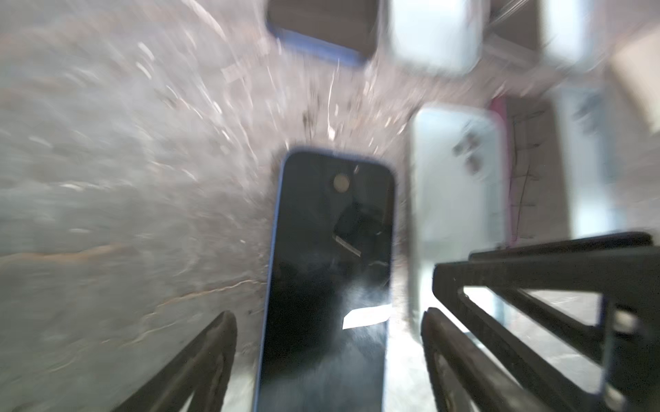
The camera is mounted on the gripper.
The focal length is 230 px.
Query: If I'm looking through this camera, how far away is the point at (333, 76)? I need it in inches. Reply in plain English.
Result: The point at (333, 76) sits 5.8 in from the camera.
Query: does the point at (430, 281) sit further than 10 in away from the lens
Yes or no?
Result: No.
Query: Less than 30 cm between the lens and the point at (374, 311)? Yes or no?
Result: Yes.
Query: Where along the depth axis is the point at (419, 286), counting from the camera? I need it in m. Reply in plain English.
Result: The point at (419, 286) sits 0.152 m from the camera.
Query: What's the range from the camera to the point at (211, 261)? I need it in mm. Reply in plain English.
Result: From the viewpoint of this photo, the point at (211, 261) is 117 mm away.
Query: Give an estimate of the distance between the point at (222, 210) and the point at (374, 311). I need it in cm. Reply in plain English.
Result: Going straight from the point at (222, 210) to the point at (374, 311) covers 10.4 cm.
